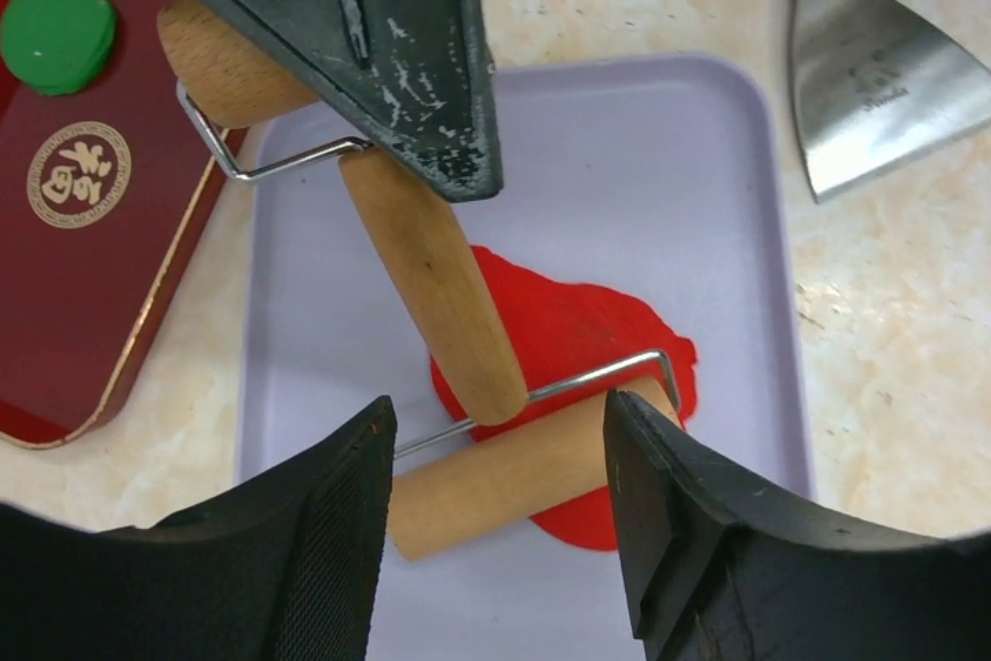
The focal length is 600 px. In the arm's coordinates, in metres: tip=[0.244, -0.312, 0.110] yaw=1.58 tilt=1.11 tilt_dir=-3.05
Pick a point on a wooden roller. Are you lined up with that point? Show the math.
Wooden roller: at (533, 468)
Spot straight below the gripper: (538, 426)
Offset right in the image ≈ -0.002 m
Offset up in the image ≈ -0.014 m
Image right, in the arm's axes = (cos(yaw), sin(yaw)) = (cos(1.58), sin(1.58)) = (-0.009, 1.000)
Image up, in the arm's axes = (-sin(yaw), cos(yaw)) = (-1.000, -0.009)
Move = offset right · image right + offset up · image up = -0.002 · (-0.009, 1.000) + (-0.014) · (-1.000, -0.009) = (0.014, -0.002) m
Goal = tip + move = (0.244, -0.312) + (0.014, -0.002) = (0.258, -0.314) m
Length of the move = √(0.014² + (-0.002)²) = 0.014 m
Lined up (within 0.02 m)? 0.014 < 0.02, so yes
